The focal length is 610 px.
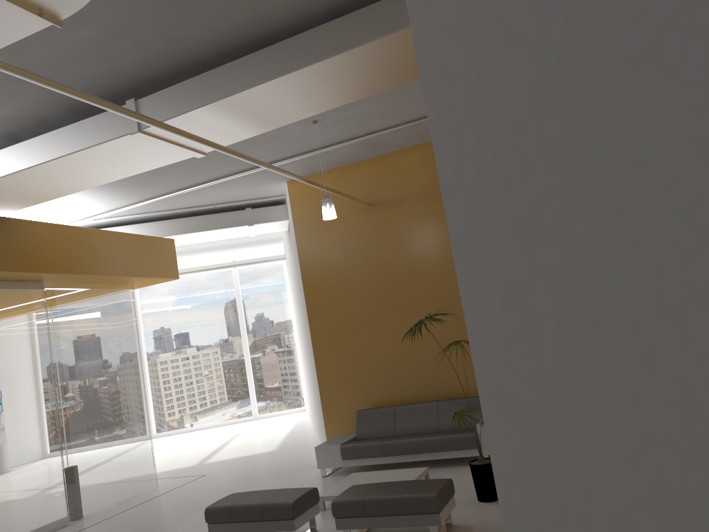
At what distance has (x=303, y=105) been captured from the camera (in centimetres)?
582

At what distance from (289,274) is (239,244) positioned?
141 centimetres

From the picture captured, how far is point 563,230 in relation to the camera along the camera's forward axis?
115cm

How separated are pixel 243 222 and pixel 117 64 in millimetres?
5756

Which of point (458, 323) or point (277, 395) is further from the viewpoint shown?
point (277, 395)

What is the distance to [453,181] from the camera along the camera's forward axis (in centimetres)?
173

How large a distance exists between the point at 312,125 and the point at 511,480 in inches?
257

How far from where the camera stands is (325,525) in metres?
6.22

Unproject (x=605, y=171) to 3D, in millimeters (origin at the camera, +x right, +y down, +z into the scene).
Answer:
(402, -151, 983)

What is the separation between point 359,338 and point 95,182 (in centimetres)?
441

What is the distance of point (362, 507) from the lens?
5.39m

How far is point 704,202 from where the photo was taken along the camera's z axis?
776 mm

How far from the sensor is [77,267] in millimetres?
8487

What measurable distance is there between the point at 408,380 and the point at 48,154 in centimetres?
563

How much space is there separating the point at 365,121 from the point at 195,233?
14.8 feet

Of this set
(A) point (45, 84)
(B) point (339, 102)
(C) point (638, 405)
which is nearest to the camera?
(C) point (638, 405)

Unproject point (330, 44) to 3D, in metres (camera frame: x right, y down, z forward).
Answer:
(-0.19, -1.79, 4.96)

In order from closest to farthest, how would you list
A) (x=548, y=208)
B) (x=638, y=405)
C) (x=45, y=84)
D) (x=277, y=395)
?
(x=638, y=405)
(x=548, y=208)
(x=45, y=84)
(x=277, y=395)

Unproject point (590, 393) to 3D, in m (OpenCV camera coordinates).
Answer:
(0.44, 0.24, 1.14)

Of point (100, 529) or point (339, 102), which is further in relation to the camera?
point (100, 529)

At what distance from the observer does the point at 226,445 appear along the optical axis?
1314 cm

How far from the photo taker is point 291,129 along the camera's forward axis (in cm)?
771

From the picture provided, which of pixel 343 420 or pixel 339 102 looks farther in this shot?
pixel 343 420
